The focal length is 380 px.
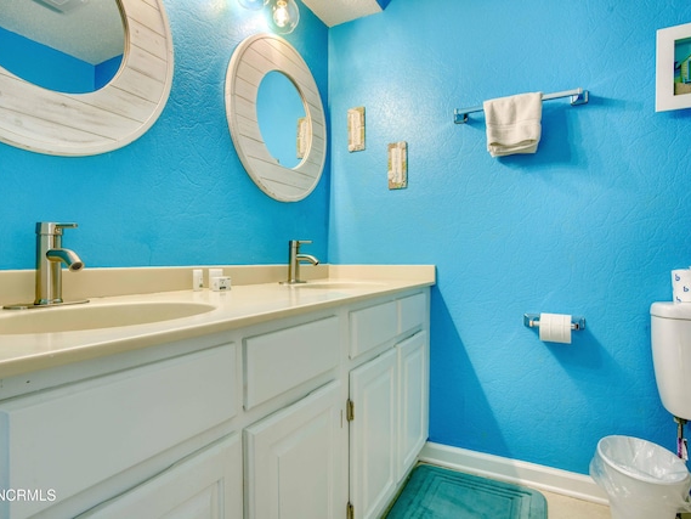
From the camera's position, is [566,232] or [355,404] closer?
[355,404]

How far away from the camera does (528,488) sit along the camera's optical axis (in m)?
1.59

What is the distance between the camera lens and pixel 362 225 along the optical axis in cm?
196

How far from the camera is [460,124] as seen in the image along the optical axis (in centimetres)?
173

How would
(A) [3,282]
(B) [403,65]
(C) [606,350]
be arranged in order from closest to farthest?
(A) [3,282] < (C) [606,350] < (B) [403,65]

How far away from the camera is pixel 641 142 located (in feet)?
4.73

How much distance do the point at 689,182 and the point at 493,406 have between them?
112 centimetres

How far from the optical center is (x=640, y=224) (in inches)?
56.9

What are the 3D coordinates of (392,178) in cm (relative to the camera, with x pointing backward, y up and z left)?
(-187, 40, -23)

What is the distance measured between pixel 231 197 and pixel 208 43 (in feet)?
1.77

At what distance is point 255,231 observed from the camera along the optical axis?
5.05ft

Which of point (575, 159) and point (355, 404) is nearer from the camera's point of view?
point (355, 404)

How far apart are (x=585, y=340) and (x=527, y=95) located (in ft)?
3.29

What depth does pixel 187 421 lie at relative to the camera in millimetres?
597

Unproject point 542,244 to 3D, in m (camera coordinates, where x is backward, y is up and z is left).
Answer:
(-1.59, 0.06, -0.81)

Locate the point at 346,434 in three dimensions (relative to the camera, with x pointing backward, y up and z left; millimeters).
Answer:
(-1064, -490, -3)

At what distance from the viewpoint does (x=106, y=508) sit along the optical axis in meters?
0.49

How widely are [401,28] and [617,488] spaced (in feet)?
6.77

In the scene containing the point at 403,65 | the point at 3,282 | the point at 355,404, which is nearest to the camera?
the point at 3,282

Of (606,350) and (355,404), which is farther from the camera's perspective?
(606,350)

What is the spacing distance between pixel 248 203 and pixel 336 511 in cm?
108

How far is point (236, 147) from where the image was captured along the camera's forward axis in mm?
1424

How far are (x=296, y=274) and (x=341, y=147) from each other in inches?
30.3
